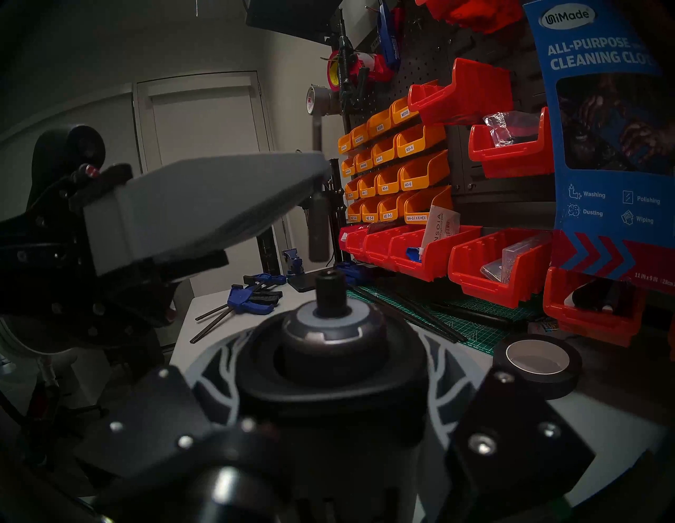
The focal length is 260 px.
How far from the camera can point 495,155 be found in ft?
0.948

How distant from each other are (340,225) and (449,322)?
46.7 cm

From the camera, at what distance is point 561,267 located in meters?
0.204

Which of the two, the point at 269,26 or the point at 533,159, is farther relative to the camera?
the point at 269,26

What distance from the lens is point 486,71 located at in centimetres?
33.3

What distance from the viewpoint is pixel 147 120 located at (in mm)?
1891

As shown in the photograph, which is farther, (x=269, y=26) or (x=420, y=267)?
(x=269, y=26)

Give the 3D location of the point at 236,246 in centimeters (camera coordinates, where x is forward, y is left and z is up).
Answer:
(232.0, 88.9, 11.8)

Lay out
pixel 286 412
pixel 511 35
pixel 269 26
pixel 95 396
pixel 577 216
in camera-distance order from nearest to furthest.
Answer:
pixel 286 412 < pixel 577 216 < pixel 511 35 < pixel 269 26 < pixel 95 396

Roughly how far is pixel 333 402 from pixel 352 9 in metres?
1.241

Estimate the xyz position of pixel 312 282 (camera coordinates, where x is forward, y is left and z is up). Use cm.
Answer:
(79.1, 6.5, -7.2)

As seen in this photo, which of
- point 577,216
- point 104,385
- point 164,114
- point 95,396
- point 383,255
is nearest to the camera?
point 577,216

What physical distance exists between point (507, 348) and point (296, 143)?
172.7cm

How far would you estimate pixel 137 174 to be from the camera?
1.938 meters

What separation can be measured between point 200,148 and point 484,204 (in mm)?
2353

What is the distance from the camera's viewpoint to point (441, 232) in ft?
1.576

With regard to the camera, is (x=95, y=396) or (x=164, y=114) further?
(x=164, y=114)

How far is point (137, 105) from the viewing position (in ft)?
5.996

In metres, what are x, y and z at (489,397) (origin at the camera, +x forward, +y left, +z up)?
(0.066, -0.044, -0.039)

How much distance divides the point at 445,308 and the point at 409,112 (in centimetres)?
41.2

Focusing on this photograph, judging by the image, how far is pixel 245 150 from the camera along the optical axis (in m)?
2.265

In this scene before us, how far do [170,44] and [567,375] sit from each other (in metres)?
3.093

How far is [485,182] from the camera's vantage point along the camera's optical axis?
1.558 feet
